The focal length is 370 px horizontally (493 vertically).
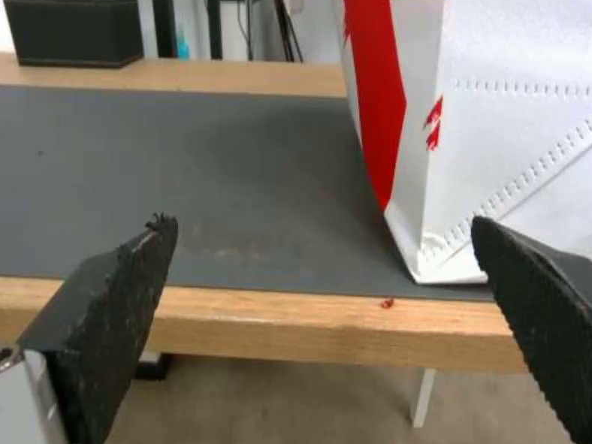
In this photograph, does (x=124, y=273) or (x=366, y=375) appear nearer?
(x=124, y=273)

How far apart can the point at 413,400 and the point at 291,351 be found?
94.8 cm

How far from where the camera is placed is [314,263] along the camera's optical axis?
0.917 ft

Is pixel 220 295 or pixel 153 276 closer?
pixel 153 276

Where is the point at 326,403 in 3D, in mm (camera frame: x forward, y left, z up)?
(1105, -93, -415)

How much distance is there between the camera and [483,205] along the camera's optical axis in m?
0.234

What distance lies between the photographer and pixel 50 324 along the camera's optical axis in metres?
0.078

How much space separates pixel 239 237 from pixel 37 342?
226mm

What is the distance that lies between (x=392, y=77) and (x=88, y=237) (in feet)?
0.823

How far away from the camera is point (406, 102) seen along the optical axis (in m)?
0.231

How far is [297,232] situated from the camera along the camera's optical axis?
30.7 cm

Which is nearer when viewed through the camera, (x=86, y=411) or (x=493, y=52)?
(x=86, y=411)

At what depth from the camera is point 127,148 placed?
0.422 m

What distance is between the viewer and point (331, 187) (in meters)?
0.363

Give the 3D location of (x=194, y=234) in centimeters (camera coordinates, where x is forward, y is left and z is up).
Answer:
(30.1, 8.3, -0.7)

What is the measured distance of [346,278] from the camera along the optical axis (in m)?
0.267

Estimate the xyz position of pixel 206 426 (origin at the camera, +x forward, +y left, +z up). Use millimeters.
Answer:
(1056, 260, -445)

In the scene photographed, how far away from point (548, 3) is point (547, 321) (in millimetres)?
167

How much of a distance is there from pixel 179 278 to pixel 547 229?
0.825ft

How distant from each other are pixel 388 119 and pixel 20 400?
22.7 cm

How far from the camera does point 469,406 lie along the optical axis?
3.620 ft

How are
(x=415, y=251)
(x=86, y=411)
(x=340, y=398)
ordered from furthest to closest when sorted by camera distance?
(x=340, y=398)
(x=415, y=251)
(x=86, y=411)

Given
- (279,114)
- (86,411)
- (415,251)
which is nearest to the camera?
(86,411)
